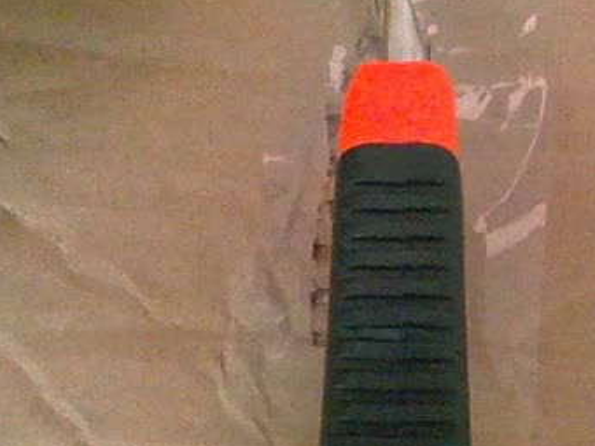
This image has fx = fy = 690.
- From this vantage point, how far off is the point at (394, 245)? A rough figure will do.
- In this image, the depth of the point at (394, 245) is roughly 7 centimeters.
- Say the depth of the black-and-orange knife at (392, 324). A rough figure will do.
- The camera sees the black-and-orange knife at (392, 324) at a depth of 7 centimeters.
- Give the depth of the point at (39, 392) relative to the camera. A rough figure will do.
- Measured from the camera, the point at (39, 392) is 10 centimeters away.
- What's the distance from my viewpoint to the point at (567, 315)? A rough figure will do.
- In camera coordinates, the point at (567, 315) has a depth of 10 centimeters.
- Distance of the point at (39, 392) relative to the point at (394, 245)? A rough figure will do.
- The point at (39, 392) lies at a distance from the point at (394, 245) of about 6 centimeters.
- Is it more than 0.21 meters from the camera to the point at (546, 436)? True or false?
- false
